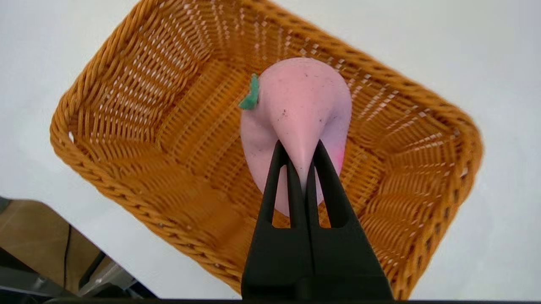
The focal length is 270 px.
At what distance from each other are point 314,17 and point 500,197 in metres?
0.270

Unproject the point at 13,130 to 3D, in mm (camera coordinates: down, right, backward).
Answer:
(-27, -288, -305)

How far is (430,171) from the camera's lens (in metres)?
0.214

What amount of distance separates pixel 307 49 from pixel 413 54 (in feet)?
0.480

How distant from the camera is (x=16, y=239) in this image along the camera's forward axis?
27.4cm

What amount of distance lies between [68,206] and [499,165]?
1.450 feet

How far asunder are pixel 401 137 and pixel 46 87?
0.388 metres

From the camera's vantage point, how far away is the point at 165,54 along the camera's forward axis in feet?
0.854

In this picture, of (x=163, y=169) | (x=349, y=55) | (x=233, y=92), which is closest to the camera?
(x=349, y=55)

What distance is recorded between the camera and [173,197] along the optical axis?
0.747ft

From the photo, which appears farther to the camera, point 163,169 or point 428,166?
point 163,169

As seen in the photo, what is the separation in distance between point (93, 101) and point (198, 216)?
12.7cm

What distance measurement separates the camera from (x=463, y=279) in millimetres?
247

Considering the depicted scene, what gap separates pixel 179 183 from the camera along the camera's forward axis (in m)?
0.252

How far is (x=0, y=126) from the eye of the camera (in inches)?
12.06

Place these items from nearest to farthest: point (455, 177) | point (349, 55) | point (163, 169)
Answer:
1. point (455, 177)
2. point (349, 55)
3. point (163, 169)

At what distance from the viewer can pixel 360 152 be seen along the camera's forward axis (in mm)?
277

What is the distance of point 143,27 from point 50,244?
0.762 ft

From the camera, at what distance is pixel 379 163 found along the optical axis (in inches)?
10.77

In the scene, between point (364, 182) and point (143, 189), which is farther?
point (364, 182)

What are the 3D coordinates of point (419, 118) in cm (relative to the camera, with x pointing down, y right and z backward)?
(-2.8, 11.9, -21.6)

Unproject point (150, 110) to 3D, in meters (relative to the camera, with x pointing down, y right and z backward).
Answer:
(-0.044, -0.122, -0.274)

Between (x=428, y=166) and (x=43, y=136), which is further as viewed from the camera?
(x=43, y=136)
